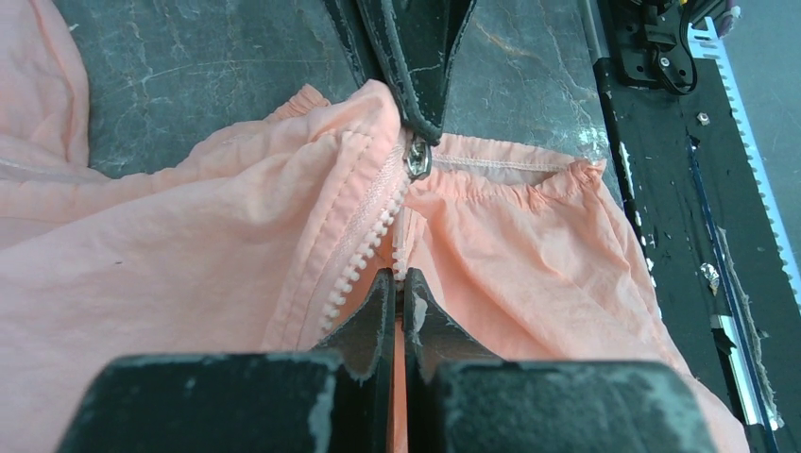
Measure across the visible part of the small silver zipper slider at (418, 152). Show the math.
True size ≈ 1.3 cm
Endpoints: (418, 137), (418, 179)
Size in the image = 179 − 137 = 42 px
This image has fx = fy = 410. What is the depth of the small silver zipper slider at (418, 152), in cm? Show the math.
Distance from the camera = focal length × true size ÷ size in the image = 410 × 1.3 ÷ 42 = 12.7 cm
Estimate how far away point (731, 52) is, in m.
0.358
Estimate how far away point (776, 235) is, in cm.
30.4
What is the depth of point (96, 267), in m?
0.167
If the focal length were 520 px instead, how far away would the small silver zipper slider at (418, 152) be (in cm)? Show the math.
Distance from the camera = focal length × true size ÷ size in the image = 520 × 1.3 ÷ 42 = 16.1 cm
